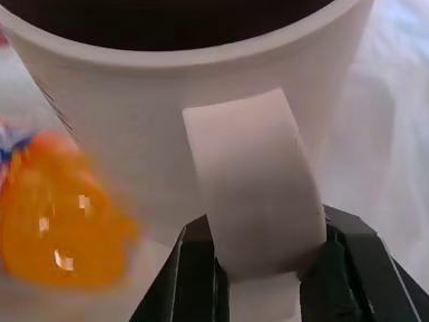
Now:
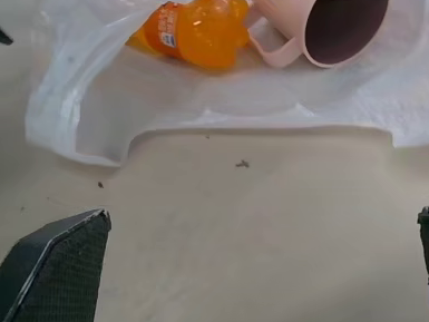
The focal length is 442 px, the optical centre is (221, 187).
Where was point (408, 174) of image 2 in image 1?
out of view
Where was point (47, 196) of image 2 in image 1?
out of view
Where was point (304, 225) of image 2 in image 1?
out of view
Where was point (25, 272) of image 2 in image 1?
on the gripper
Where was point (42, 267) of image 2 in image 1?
on the gripper
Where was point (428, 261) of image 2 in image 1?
on the gripper
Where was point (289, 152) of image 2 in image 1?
out of view
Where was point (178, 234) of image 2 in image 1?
out of view
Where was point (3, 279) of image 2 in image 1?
on the gripper
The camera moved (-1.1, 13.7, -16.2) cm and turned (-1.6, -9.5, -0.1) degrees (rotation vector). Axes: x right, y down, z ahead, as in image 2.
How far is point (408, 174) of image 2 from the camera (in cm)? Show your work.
In image 1: out of view, so can't triangulate
Depth ≈ 24.7 cm
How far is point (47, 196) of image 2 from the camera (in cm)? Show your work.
In image 1: out of view, so can't triangulate
Depth ≈ 26.2 cm
